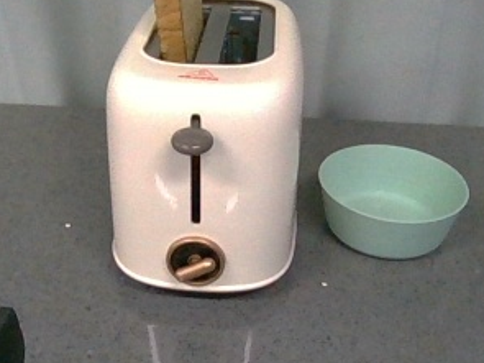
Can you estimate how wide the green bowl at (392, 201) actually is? Roughly 4.4 in.
